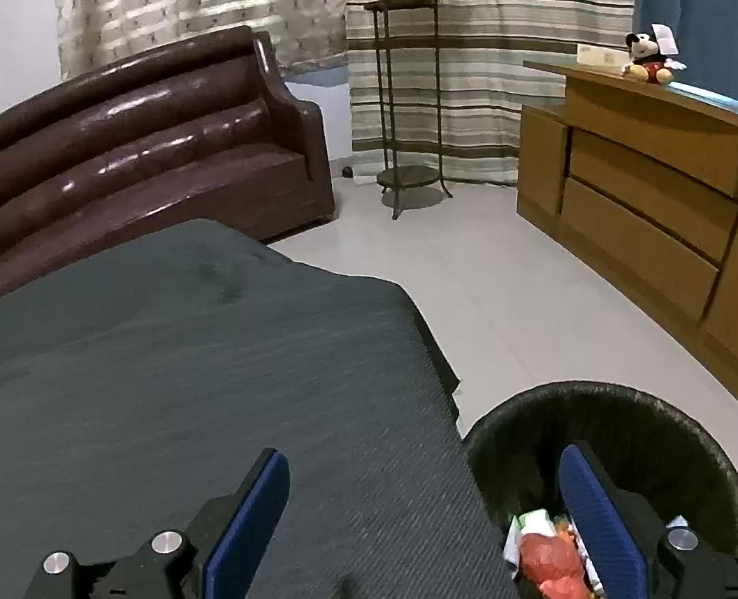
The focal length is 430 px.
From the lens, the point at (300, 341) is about 0.258 metres away.
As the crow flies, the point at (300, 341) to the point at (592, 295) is 1.177 metres.
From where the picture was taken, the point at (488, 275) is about 1.346 metres away.
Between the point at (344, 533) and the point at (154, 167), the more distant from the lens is the point at (154, 167).
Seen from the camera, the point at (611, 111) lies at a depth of 0.957 metres.
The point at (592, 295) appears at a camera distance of 1.188 metres.
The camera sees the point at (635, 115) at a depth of 0.876 metres.
